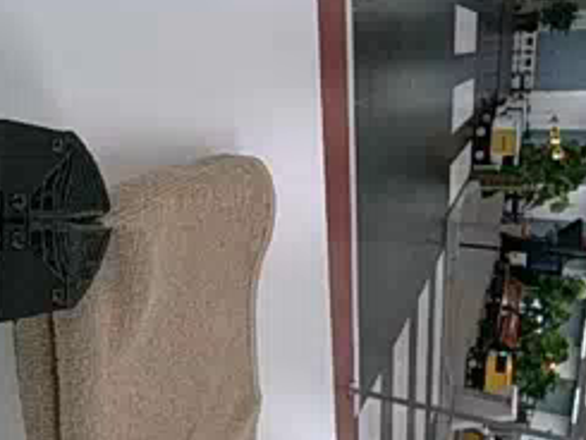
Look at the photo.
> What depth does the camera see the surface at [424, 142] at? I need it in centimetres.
498.6 cm.
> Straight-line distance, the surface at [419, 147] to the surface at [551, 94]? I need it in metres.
Close to 10.191 m.
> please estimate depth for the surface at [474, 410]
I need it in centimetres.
That's 710.6 cm.
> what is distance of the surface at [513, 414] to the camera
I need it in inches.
The depth is 269.9 in.
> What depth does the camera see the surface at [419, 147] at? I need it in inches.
Roughly 191.1 in from the viewpoint.
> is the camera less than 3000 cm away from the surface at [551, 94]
yes
